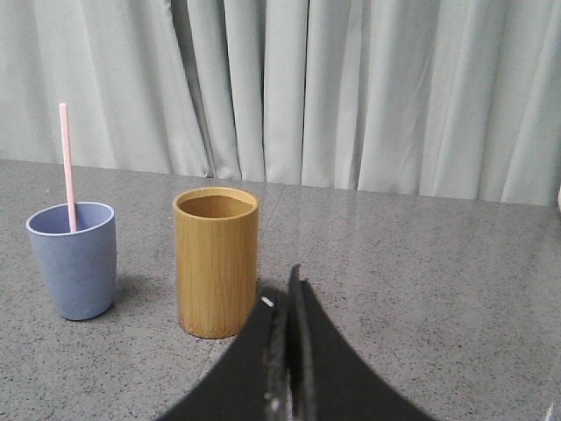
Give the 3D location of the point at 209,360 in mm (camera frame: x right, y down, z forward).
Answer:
(-63, 148, 402)

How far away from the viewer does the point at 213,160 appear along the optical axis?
857 millimetres

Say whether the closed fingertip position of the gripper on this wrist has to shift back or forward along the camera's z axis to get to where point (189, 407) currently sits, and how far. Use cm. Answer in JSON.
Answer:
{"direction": "back", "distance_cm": 5.2}

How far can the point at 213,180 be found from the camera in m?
0.85

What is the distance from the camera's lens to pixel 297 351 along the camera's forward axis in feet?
0.29

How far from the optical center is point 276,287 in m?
0.52

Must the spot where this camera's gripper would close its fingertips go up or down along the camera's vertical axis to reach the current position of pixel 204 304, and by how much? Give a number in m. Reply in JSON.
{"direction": "down", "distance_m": 0.068}

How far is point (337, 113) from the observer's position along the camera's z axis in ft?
2.61

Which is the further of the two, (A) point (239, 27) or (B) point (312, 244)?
(A) point (239, 27)

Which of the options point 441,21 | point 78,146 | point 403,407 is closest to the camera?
point 403,407

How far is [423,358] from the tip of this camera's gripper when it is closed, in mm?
346

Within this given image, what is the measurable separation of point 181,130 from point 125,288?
16.95 inches

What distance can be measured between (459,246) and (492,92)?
28.4 centimetres

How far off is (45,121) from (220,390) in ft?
3.15

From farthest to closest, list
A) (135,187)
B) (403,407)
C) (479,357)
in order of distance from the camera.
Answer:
1. (135,187)
2. (479,357)
3. (403,407)

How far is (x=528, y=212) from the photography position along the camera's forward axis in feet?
2.45

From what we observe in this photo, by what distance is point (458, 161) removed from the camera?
0.77 metres

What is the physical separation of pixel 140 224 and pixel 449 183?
542 mm

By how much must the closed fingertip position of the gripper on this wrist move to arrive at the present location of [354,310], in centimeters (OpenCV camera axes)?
(8.2, 8.9, 36.1)

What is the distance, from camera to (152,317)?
17.94 inches

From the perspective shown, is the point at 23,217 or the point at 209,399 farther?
the point at 23,217

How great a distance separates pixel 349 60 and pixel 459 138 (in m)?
0.23

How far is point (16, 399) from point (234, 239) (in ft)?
0.72

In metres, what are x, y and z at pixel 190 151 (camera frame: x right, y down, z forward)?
(-0.174, -0.098, 0.864)

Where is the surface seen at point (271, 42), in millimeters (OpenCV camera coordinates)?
(-11, -275, 754)

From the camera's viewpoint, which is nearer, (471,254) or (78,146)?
(471,254)

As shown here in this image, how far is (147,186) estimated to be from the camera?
80.7 centimetres
